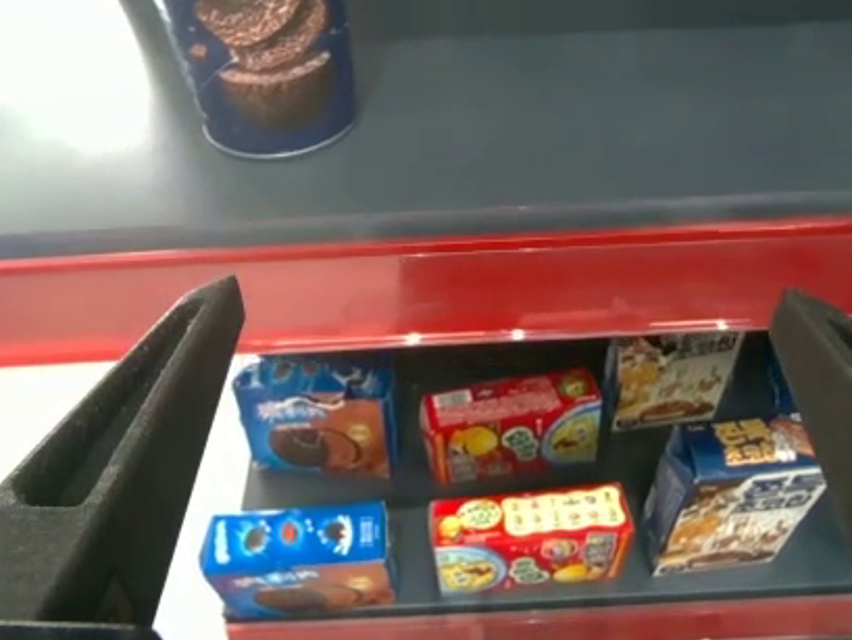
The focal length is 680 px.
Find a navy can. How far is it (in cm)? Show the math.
Pixel: (255, 13)
Opposite edges: (181, 62), (349, 48)
Size in the image = √((349 − 181)² + (62 − 48)²) = 169 px
Actual size ≈ 6.1 cm
Distance from the camera = focal length × actual size / size in the image = 680 × 6.1 / 169 = 24.5 cm
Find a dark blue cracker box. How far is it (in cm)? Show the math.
Pixel: (296, 563)
Opposite edges: (203, 569), (389, 554)
Size in the image = √((389 − 203)² + (569 − 554)²) = 187 px
Actual size ≈ 13.3 cm
Distance from the camera = focal length × actual size / size in the image = 680 × 13.3 / 187 = 48.4 cm
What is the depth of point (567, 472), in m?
0.610
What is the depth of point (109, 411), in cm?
9.1
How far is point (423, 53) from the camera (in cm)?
32.0
